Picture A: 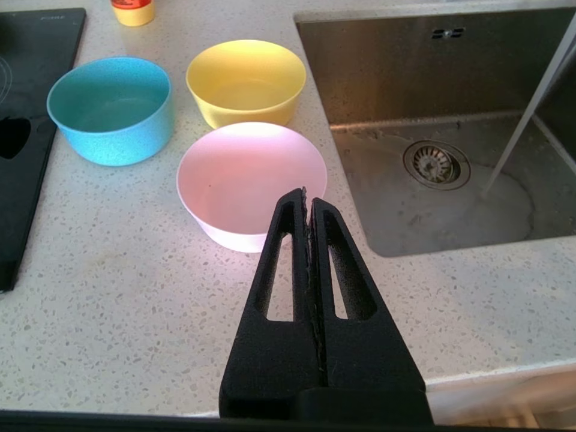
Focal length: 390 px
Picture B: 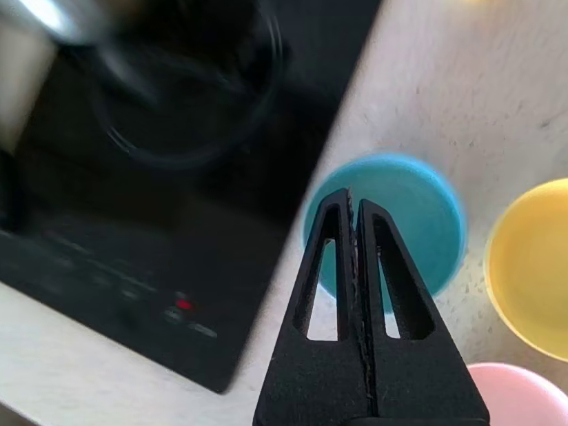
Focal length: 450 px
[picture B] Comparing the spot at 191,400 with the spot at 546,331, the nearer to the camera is the spot at 546,331.
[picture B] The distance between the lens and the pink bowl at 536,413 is 29.5 centimeters.
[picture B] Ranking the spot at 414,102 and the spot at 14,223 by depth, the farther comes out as the spot at 14,223.
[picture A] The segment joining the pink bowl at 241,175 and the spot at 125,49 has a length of 27.0 centimeters.
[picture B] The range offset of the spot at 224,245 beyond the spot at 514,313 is 8.3 centimeters.
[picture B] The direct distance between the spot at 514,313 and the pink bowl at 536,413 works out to 7.2 centimeters.
